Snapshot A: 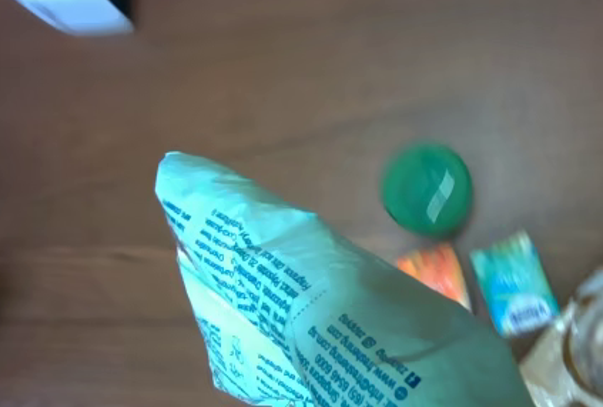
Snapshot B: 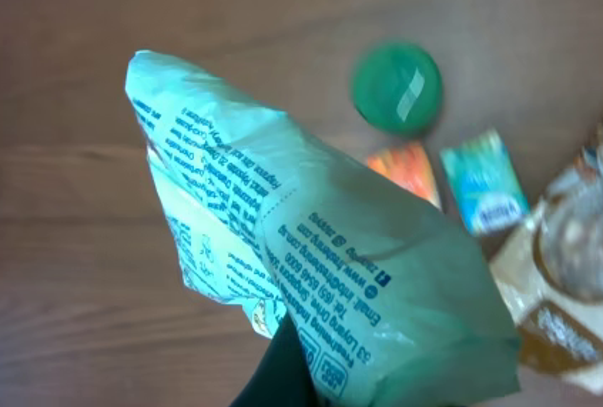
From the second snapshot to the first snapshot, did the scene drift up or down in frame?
down
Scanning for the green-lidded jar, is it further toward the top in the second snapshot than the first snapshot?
yes
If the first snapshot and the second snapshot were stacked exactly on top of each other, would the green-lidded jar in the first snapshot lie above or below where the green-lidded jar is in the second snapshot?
below
